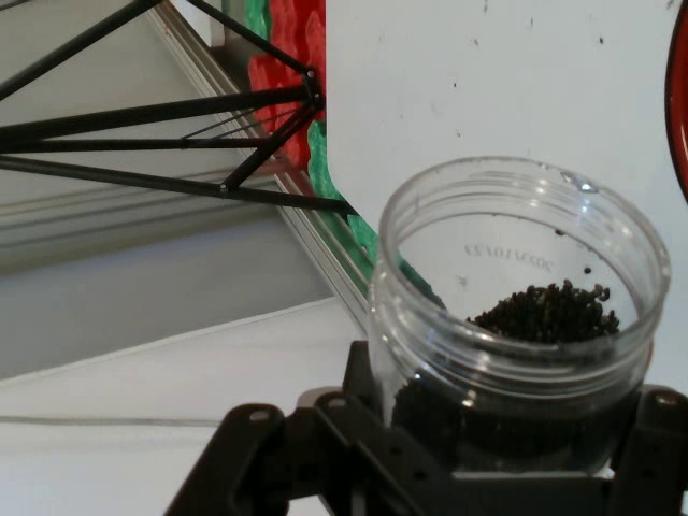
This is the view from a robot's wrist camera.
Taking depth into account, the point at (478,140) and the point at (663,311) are 187 mm apart.
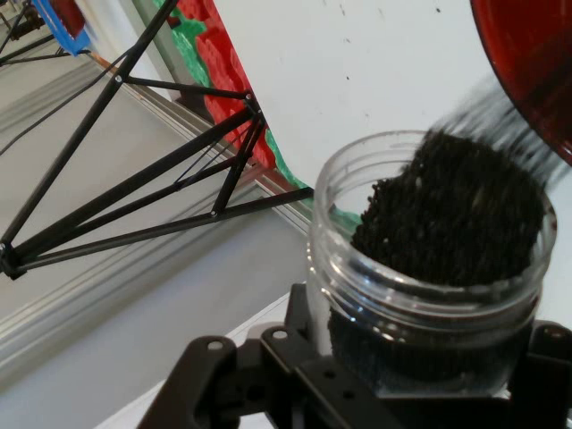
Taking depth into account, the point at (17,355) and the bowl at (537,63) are 1048 mm apart.
